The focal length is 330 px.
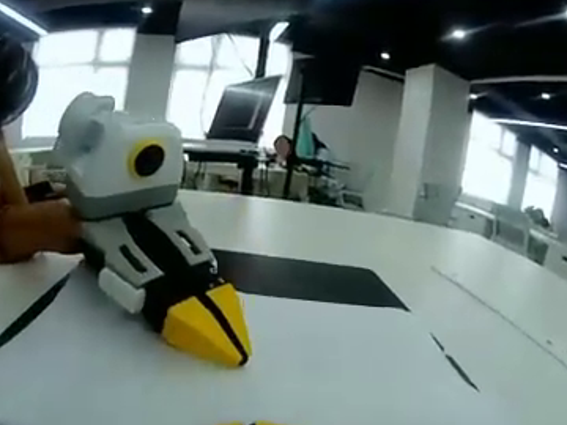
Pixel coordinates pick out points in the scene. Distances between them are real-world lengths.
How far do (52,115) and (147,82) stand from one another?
4.848 feet

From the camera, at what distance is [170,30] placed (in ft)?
13.534

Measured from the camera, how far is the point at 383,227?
756 mm

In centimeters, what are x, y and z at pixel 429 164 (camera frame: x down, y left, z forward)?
(-70.4, -197.0, 418.9)

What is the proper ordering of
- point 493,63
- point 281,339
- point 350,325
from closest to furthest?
point 281,339 < point 350,325 < point 493,63

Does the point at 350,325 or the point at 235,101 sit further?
the point at 235,101

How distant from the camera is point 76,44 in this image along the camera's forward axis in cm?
378.5

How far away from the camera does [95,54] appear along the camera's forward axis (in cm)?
390.7

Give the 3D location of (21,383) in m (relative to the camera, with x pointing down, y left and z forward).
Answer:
(0.079, 0.128, 0.108)

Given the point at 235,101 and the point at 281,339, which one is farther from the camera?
the point at 235,101

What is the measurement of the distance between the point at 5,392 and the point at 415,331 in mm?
291

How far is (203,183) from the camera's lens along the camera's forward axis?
2.199 m

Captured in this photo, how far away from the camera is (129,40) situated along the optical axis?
4.025 metres

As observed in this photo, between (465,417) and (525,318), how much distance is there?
0.279m

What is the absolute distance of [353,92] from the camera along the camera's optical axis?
1.888 metres

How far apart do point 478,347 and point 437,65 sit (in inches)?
188.15

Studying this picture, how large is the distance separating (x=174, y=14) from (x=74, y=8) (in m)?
1.426

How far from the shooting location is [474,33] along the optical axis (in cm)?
305.6

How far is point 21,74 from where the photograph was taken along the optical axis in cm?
52.3

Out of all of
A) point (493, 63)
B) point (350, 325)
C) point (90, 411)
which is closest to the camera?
point (90, 411)

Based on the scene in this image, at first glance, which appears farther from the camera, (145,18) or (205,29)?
(145,18)

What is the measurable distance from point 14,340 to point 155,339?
9.1cm

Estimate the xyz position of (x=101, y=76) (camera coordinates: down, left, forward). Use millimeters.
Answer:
(-2087, 2512, 4006)
